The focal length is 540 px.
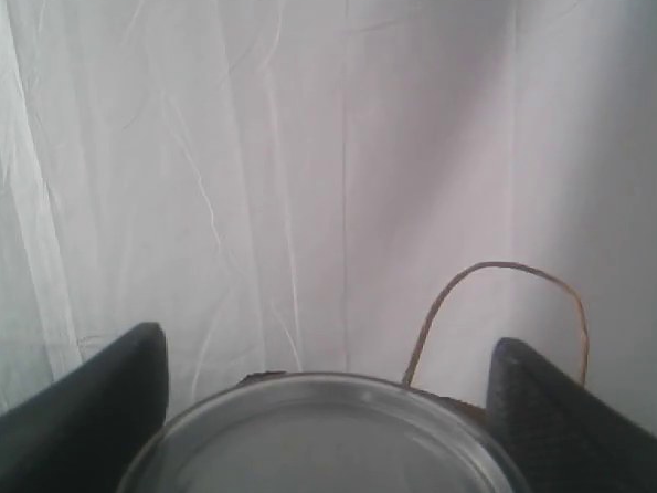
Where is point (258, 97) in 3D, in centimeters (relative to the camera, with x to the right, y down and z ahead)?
(-6.7, -14.4, 52.3)

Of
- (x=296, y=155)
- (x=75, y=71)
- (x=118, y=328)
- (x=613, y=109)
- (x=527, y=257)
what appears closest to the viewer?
(x=613, y=109)

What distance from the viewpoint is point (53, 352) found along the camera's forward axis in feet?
2.53

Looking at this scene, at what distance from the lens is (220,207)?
583mm

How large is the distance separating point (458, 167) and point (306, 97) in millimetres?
155

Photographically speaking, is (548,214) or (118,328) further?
(118,328)

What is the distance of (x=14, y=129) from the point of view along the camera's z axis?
0.67 metres

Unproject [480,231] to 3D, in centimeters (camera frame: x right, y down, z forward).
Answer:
(13.2, -1.3, 47.2)

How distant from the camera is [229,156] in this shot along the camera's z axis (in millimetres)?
558

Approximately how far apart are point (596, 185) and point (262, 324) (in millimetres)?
364

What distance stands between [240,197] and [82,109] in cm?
21.7

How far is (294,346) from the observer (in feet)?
1.97

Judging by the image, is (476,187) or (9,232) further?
(9,232)

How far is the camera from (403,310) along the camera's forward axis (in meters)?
0.53

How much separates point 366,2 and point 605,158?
230 millimetres

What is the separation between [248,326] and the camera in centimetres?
61.9

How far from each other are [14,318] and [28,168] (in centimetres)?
23.4

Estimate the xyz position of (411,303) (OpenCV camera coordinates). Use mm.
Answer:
(80, 55, 526)

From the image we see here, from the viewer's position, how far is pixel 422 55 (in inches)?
17.75

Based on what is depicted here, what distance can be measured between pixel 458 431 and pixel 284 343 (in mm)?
39

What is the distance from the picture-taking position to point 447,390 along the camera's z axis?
0.53 m

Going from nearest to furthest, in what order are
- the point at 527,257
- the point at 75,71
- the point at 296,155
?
the point at 527,257
the point at 296,155
the point at 75,71

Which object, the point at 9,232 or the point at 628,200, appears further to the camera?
the point at 9,232
